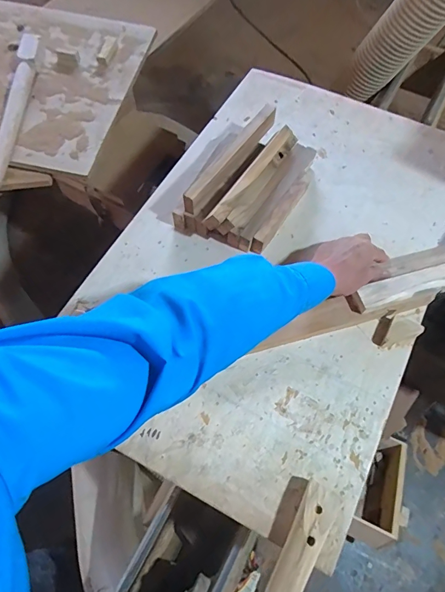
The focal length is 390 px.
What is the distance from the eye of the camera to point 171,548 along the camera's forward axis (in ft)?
2.272

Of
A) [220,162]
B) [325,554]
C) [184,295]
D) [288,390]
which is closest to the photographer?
[184,295]

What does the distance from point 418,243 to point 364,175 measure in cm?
16.6

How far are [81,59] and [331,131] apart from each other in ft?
2.115

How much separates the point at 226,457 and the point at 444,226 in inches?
21.22

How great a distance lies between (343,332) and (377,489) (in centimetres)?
90.9

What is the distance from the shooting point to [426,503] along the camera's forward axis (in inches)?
50.76

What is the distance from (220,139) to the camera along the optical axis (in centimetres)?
77.1

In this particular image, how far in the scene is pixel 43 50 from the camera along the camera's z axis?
0.926 metres

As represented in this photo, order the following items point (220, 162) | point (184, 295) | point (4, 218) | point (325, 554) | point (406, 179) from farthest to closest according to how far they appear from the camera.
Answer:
point (4, 218), point (406, 179), point (220, 162), point (325, 554), point (184, 295)

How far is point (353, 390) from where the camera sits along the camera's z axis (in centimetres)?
56.8

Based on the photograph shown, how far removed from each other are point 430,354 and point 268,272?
67.3 centimetres

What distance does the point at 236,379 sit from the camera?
0.574 metres

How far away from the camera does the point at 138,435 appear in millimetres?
537

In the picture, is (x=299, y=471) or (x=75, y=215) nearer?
(x=299, y=471)

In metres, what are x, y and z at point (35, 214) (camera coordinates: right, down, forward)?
(-0.815, -0.357, 1.691)

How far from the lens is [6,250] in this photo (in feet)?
5.836

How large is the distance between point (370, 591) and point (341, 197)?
48.06 inches

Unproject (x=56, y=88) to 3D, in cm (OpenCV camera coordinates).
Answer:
(-39.0, -48.8, 91.1)

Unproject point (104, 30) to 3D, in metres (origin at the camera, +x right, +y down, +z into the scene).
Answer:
(-0.309, -0.698, 1.021)

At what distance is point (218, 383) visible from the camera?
570 mm

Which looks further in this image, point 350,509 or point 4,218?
point 4,218
